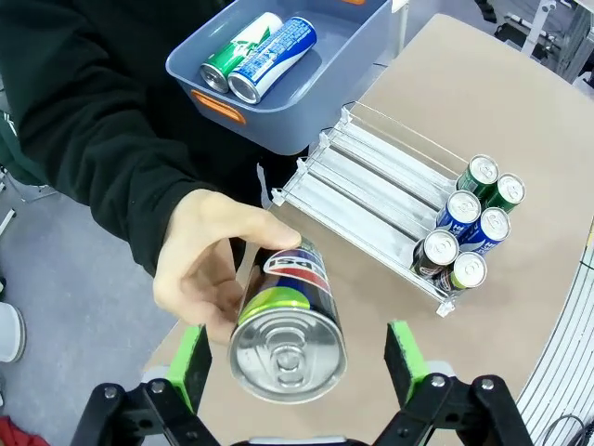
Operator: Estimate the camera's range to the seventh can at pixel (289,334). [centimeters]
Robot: The seventh can at pixel (289,334) sits about 14.9 cm away.
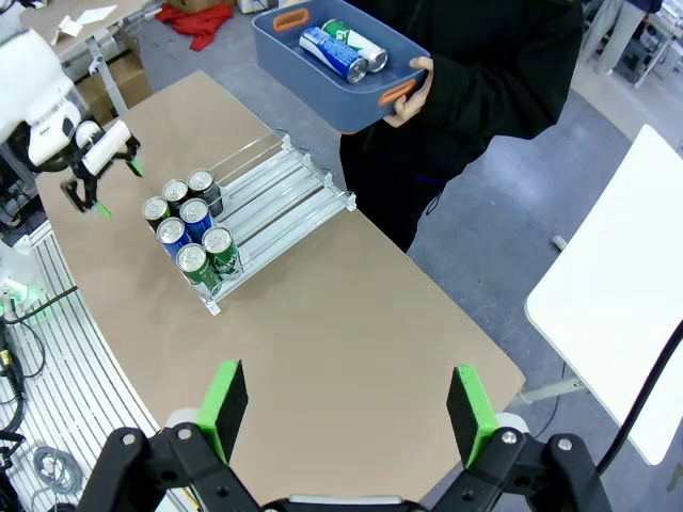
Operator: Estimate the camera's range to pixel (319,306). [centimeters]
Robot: Pixel (319,306) sits about 73.3 cm away.
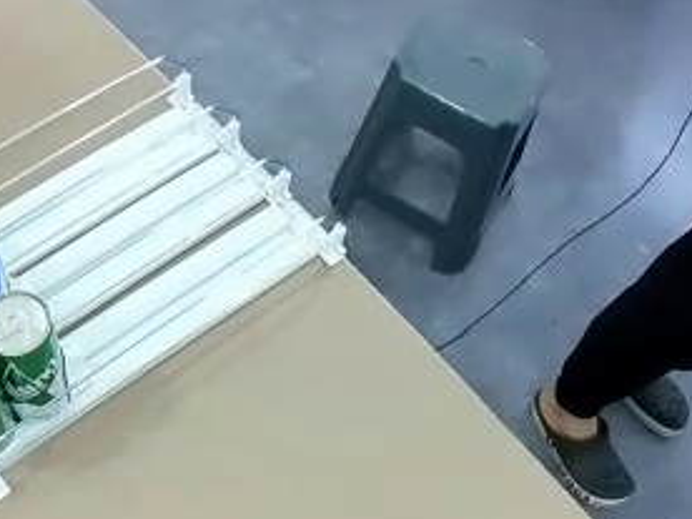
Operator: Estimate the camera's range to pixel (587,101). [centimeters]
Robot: Pixel (587,101) sits about 224.3 cm away.
